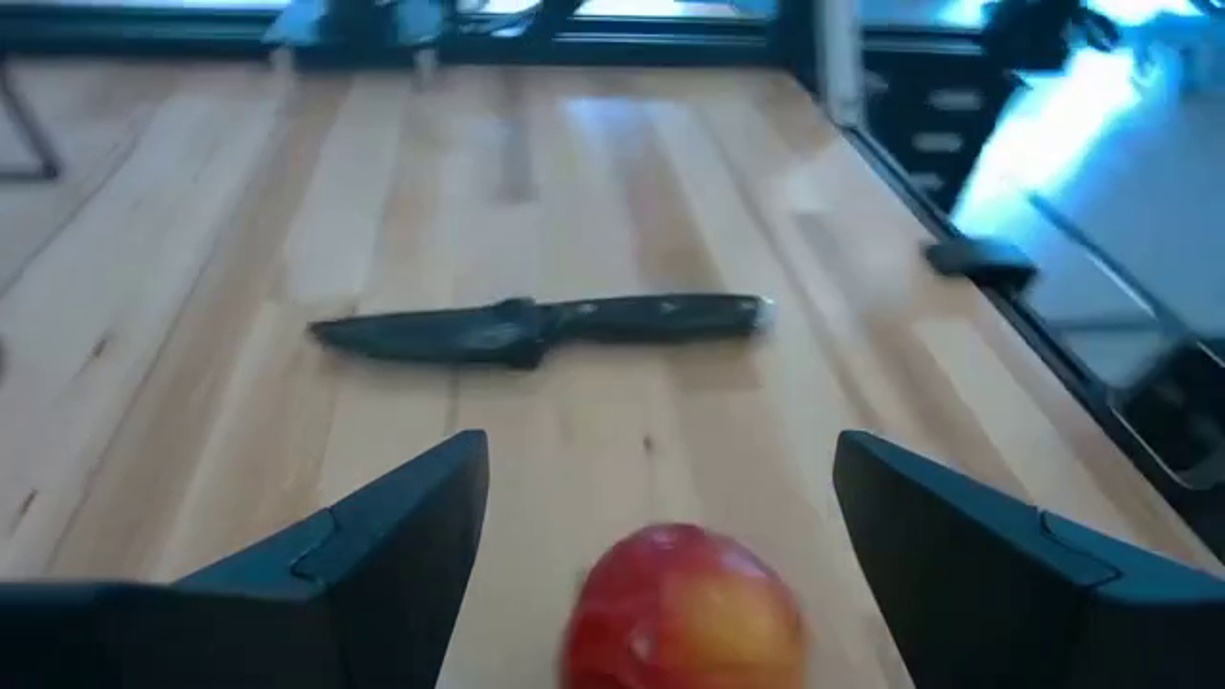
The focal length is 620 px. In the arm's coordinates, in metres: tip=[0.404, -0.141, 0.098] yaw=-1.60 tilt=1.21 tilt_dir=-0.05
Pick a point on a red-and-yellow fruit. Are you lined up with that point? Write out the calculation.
Red-and-yellow fruit: pixel (690, 611)
Where the gripper would land if lowered vertically: (652, 594)
Error right in the image ≈ 0.008 m
Error up in the image ≈ -0.005 m
Image right, in the arm's axes = (cos(yaw), sin(yaw)) = (cos(-1.60), sin(-1.60)) = (-0.029, -1.000)
Image up, in the arm's axes = (-sin(yaw), cos(yaw)) = (1.000, -0.029)
Move = error right × image right + error up × image up = 0.008 × (-0.029, -1.000) + (-0.005) × (1.000, -0.029) = (-0.005, -0.008) m
Goal = tip + move = (0.404, -0.141) + (-0.005, -0.008) = (0.399, -0.149) m
Length of the move = √((-0.005)² + (-0.008)²) = 0.009 m
Lined up (within 0.02 m)? 0.009 < 0.02, so yes
